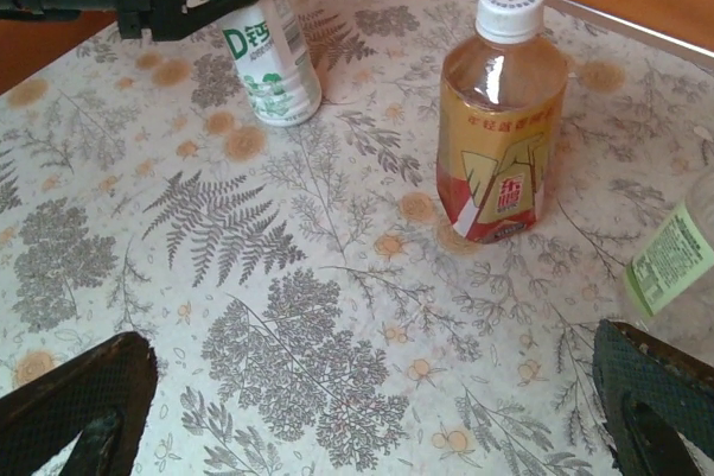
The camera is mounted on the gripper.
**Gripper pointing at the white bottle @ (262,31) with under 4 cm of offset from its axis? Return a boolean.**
False

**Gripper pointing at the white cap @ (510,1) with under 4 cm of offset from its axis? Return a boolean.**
False

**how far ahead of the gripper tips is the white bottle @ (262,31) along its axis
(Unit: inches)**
11.6 in.

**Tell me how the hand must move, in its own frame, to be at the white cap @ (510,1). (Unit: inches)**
2.5 in to the right / 2.2 in up / 5.9 in forward.

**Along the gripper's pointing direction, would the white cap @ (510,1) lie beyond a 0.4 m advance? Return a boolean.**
False

